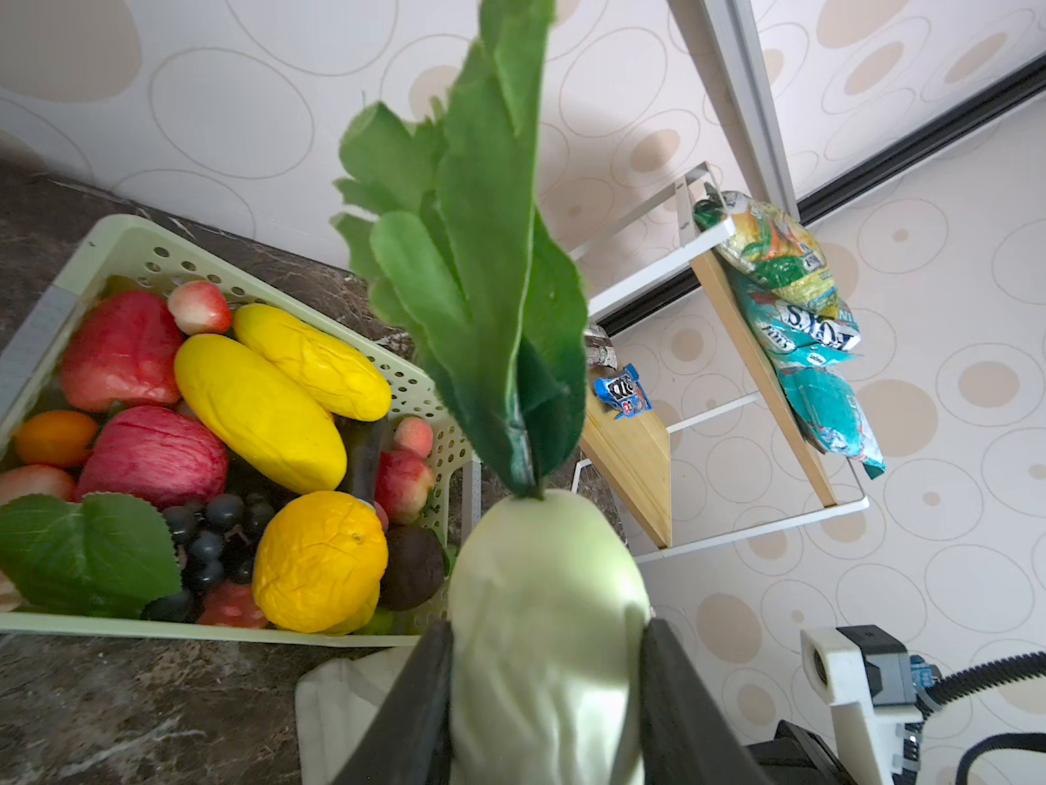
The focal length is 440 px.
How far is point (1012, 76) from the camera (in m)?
0.574
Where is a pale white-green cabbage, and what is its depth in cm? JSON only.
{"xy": [546, 587], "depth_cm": 8.1}
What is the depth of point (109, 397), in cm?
25.1
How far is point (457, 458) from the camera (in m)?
0.426
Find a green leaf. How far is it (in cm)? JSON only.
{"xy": [85, 557], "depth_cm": 20.3}
